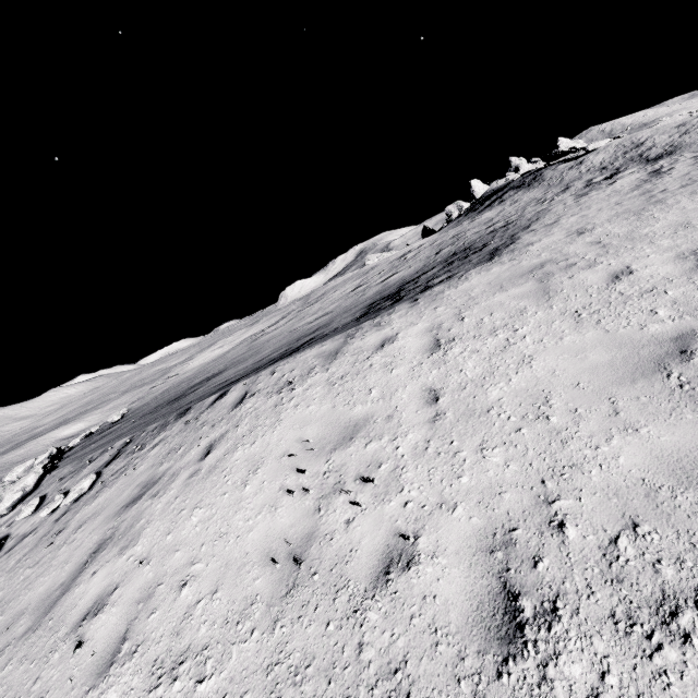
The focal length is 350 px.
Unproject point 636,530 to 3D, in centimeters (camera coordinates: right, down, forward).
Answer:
(224, 141, 272)

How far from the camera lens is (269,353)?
13219mm

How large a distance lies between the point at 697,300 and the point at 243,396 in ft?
24.9

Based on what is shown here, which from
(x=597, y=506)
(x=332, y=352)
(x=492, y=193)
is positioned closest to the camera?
(x=597, y=506)

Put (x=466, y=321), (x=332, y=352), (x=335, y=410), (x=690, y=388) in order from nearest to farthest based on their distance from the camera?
(x=690, y=388) < (x=335, y=410) < (x=466, y=321) < (x=332, y=352)

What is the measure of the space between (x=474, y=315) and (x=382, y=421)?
291cm

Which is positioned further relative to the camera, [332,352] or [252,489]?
[332,352]

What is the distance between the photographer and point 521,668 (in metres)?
2.35

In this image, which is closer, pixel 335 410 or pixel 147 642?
pixel 147 642

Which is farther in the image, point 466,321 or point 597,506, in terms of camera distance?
point 466,321

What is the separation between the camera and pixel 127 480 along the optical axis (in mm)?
7121

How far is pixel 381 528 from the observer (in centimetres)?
373

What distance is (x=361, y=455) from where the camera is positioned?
4.75 metres

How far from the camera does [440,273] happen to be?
12.1 m

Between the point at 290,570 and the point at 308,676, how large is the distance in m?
0.99

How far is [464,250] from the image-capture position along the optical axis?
1500cm

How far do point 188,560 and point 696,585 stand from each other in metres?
4.93

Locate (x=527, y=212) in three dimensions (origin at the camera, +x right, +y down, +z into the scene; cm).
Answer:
(907, -696, 1775)

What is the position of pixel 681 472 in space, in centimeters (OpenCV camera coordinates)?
(278, 104, 292)

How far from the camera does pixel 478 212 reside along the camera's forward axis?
30.6m

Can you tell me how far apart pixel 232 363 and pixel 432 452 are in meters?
13.2

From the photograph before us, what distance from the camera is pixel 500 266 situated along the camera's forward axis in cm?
881

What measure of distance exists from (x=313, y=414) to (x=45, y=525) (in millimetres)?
6755
